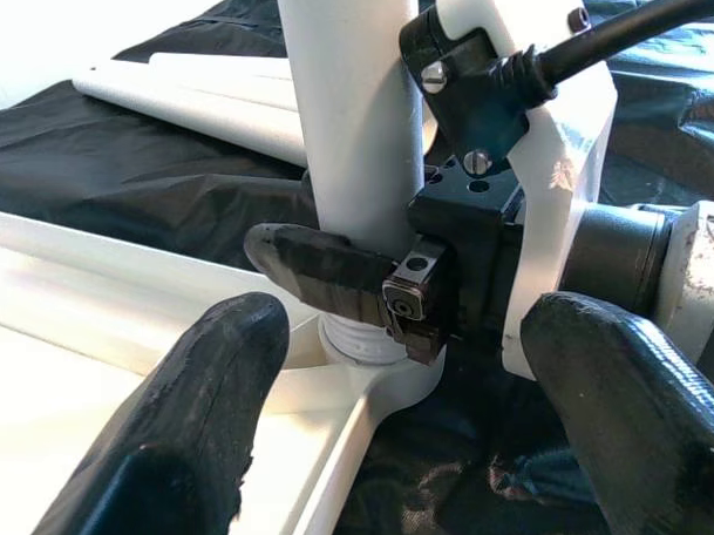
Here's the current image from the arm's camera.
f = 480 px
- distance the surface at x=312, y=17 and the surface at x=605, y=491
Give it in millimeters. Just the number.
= 115
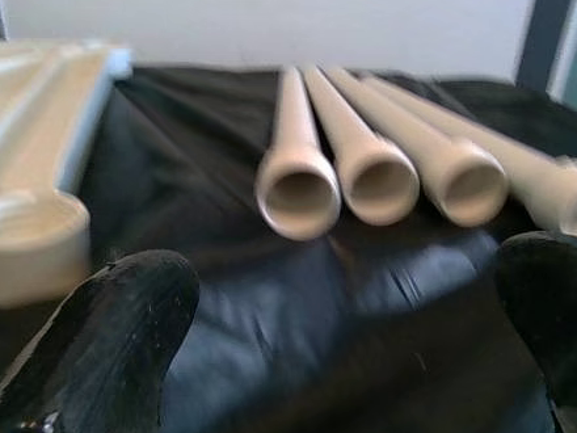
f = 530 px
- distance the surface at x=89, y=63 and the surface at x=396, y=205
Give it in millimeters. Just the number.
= 473
